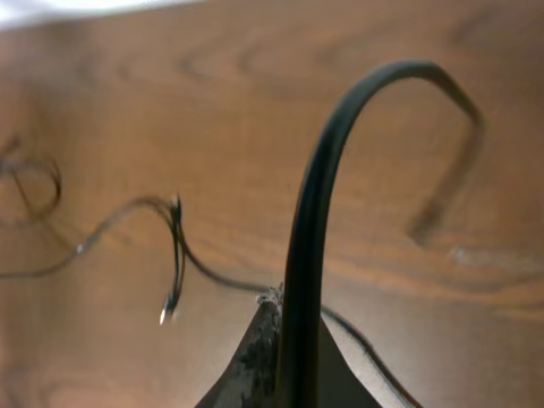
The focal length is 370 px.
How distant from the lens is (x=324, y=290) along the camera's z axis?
1.216ft

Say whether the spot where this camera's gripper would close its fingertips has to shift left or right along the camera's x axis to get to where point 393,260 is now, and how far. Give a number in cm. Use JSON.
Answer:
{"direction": "right", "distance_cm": 11.5}

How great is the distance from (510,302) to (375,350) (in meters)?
0.125

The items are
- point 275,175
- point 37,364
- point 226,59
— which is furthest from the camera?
point 37,364

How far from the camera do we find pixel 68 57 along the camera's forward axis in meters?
0.588

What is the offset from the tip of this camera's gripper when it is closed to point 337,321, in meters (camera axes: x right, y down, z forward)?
(0.063, 0.081, 0.267)

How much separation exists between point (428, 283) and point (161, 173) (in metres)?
0.339

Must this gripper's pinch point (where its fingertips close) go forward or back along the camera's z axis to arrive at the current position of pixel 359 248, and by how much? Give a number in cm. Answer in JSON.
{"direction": "forward", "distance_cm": 27.0}

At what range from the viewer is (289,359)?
0.069 metres

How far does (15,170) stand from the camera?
0.595 metres

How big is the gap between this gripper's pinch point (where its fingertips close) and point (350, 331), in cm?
28.5

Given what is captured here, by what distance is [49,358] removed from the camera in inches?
19.81

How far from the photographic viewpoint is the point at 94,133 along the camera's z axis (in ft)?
1.763

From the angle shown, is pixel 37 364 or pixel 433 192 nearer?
pixel 433 192

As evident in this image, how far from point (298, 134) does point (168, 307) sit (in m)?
0.255

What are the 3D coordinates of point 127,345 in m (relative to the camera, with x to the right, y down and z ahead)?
(-0.178, 0.174, 0.456)

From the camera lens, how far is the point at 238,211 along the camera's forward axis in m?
0.425

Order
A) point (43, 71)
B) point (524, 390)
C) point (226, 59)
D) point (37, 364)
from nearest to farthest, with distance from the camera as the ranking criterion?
point (524, 390)
point (226, 59)
point (37, 364)
point (43, 71)

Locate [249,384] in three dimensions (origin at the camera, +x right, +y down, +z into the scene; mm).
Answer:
(-4, 30, 61)

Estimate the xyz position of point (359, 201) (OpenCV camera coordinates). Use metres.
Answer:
(0.089, -0.003, 0.372)

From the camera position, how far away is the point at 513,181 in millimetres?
320

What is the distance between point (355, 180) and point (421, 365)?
18.3 cm

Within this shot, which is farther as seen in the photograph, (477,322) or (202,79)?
(202,79)

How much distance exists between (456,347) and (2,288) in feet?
2.035

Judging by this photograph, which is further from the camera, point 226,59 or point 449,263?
point 226,59

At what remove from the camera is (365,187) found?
0.372 metres

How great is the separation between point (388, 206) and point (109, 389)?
15.76 inches
